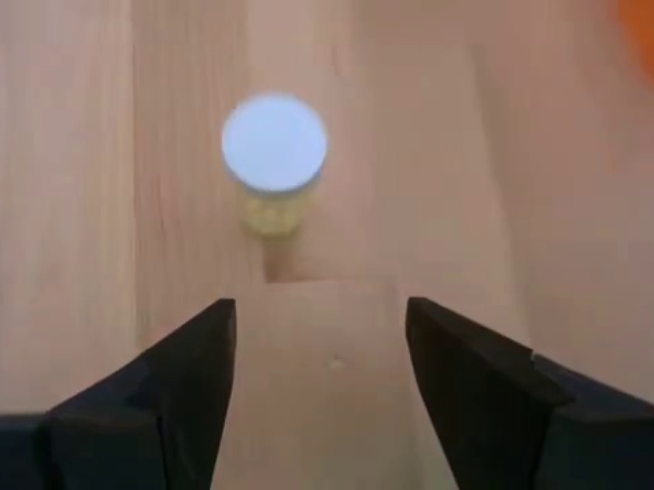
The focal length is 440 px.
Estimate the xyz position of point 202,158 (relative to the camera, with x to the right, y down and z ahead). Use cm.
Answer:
(-5.1, -3.5, 17.6)

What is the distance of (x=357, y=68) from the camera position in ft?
0.644

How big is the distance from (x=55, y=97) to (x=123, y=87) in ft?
0.092

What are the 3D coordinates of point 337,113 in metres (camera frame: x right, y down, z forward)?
(0.004, -0.056, 0.189)

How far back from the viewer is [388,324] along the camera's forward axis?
0.170 meters

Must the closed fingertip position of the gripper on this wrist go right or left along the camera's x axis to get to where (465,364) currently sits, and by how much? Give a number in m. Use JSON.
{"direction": "right", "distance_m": 0.024}

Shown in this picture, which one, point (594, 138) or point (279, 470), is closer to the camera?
point (279, 470)

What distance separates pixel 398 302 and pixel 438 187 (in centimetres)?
5.2

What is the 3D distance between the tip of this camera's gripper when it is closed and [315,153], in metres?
0.043

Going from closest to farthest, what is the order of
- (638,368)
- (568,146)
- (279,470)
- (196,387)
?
(196,387) < (279,470) < (638,368) < (568,146)

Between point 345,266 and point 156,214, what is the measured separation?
7.7 cm

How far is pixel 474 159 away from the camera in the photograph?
0.632ft

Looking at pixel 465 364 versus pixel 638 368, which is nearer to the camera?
pixel 465 364

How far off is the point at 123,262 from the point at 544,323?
164 mm

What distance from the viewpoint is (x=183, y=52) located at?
0.613 feet

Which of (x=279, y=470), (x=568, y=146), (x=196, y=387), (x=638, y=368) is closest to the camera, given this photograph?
(x=196, y=387)

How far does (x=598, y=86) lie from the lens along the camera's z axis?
0.692ft

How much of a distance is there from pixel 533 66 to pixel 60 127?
20.9 cm

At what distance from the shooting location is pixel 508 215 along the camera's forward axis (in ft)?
0.617

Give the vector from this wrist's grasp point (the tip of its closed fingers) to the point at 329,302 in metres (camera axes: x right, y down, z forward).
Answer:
(-0.001, 0.003, 0.059)

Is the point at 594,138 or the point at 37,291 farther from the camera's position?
the point at 594,138

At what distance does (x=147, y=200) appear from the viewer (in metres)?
0.168

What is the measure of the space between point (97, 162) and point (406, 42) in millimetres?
145

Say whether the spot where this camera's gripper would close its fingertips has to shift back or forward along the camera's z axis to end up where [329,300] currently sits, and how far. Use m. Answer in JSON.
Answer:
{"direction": "forward", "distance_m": 0.059}

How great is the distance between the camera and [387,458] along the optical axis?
0.516 feet

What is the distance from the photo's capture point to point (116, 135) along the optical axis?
173 millimetres

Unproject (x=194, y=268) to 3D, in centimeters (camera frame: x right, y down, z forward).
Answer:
(-5.1, 0.9, 16.4)
